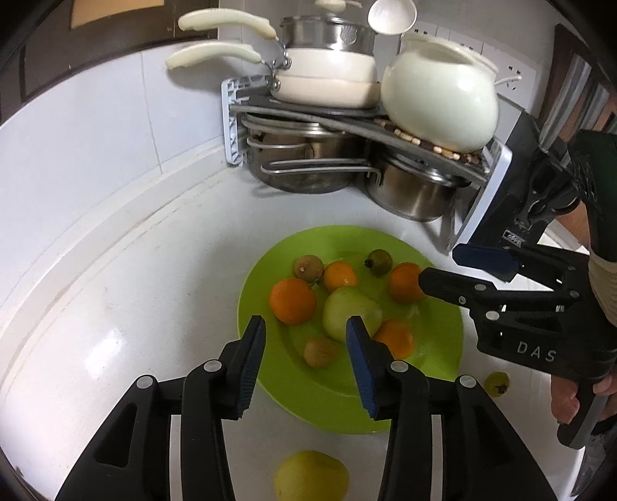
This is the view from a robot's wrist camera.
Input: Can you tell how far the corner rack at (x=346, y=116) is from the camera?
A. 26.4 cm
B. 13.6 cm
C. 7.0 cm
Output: A
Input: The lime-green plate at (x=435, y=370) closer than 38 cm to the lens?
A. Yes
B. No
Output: A
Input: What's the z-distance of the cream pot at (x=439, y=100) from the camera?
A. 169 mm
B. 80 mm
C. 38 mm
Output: A
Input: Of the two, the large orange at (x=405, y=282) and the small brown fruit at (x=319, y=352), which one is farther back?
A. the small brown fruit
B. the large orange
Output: B
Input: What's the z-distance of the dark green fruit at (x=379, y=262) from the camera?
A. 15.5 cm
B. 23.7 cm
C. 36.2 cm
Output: B
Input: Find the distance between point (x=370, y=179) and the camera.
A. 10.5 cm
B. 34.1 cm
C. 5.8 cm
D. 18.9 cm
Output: B
